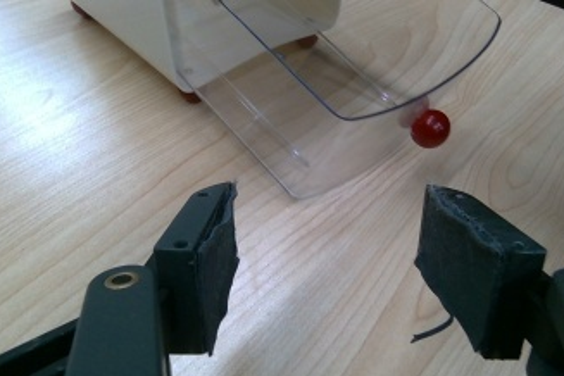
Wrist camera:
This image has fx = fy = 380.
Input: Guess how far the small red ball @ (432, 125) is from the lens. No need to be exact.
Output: About 0.16 meters.
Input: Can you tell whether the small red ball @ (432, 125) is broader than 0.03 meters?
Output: No.
